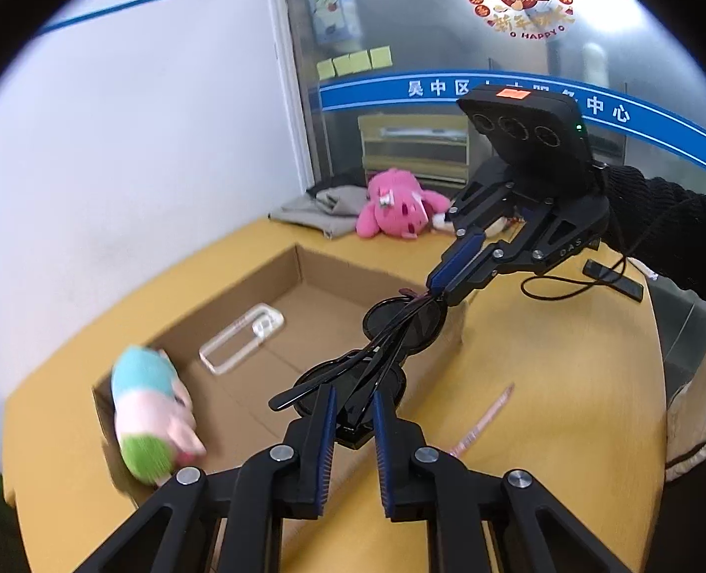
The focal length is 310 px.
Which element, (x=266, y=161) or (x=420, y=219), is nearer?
(x=420, y=219)

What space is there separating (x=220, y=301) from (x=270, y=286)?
3.98 inches

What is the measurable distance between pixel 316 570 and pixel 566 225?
364 millimetres

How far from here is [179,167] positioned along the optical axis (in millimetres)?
713

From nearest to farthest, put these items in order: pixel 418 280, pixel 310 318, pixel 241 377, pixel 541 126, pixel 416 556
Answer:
pixel 541 126 < pixel 416 556 < pixel 241 377 < pixel 310 318 < pixel 418 280

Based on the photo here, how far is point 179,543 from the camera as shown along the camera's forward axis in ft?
0.122

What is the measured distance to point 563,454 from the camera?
0.810ft

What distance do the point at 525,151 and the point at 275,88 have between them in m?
0.987

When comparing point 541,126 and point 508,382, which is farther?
point 508,382

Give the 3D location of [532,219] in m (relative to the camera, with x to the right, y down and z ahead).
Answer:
(0.135, -0.053, 0.198)

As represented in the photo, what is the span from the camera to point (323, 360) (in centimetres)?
41.8

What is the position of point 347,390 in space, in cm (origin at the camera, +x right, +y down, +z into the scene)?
(-0.3, 4.9, 13.7)

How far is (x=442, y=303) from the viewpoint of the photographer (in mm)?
206

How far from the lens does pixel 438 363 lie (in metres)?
0.366

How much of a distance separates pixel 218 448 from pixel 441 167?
949 mm

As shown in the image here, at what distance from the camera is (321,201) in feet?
2.922

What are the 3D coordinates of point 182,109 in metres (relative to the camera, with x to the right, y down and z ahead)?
(-0.475, -0.510, 0.654)

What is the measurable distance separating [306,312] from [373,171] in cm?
74.1

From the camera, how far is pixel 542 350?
1.256 ft

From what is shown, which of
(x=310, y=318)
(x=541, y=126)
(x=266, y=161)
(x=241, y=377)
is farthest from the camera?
(x=266, y=161)

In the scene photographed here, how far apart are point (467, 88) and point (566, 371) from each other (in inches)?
30.81

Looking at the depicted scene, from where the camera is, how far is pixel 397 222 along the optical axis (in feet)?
2.315

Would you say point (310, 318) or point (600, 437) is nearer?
point (600, 437)
